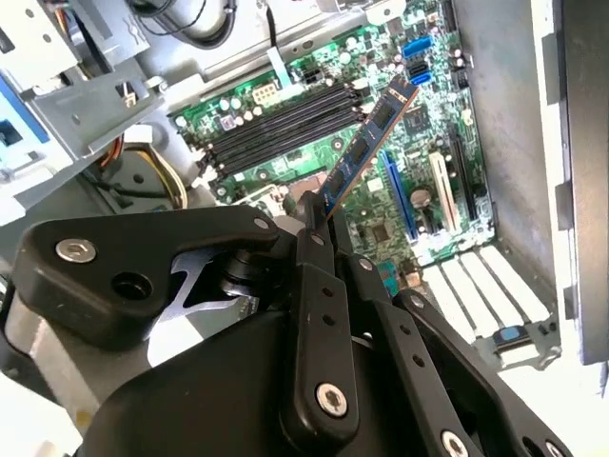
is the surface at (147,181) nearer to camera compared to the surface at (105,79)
no
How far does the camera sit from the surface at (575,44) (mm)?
approximately 162 mm
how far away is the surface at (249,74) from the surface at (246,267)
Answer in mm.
approximately 256 mm
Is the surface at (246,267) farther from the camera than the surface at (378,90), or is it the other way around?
the surface at (378,90)
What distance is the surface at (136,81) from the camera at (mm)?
approximately 294 mm
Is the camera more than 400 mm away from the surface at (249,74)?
no
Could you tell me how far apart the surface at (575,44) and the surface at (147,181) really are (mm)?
approximately 339 mm
